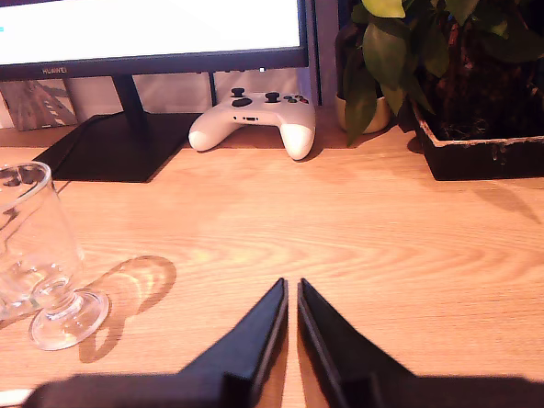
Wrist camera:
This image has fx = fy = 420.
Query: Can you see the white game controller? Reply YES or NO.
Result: YES.
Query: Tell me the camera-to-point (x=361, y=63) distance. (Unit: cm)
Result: 45.0
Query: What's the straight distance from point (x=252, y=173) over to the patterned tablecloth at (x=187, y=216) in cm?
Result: Patterned tablecloth not visible.
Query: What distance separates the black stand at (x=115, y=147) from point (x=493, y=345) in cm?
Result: 47.3
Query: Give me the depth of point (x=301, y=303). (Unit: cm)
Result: 11.1
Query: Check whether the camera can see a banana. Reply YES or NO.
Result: NO.
